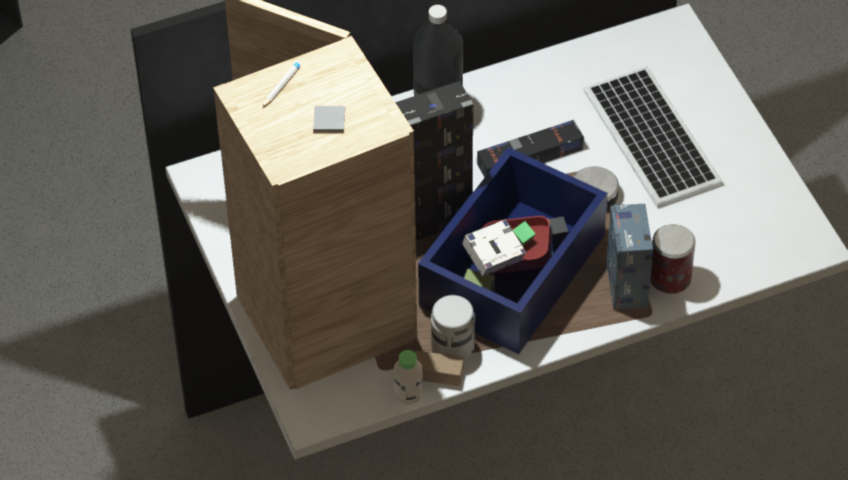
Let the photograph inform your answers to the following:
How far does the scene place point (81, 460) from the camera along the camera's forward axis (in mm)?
5423

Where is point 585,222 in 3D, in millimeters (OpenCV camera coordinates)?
(276, -30, 4505)

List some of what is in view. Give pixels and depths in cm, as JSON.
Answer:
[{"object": "box", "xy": [629, 256], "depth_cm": 442.2}, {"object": "can", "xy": [672, 258], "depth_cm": 447.5}]

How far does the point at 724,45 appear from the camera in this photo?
6112mm

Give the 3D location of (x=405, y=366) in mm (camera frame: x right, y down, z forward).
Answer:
(-31, 209, 4349)

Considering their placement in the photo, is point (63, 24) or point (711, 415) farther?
point (63, 24)

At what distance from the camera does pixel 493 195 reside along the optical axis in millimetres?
4609

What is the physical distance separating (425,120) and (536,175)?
29.7 cm

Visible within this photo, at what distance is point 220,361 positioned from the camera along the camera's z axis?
5374 millimetres

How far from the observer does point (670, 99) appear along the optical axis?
4833 mm

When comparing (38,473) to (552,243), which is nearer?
(552,243)

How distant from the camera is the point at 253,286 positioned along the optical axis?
4.41 meters

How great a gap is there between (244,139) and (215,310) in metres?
1.21

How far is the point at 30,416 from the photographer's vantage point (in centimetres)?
549.1

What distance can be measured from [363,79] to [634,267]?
0.62 meters

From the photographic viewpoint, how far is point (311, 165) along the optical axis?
4.04m

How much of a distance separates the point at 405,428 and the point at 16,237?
3.269 feet

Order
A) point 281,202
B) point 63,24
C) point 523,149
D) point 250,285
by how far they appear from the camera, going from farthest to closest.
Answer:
point 63,24 → point 523,149 → point 250,285 → point 281,202
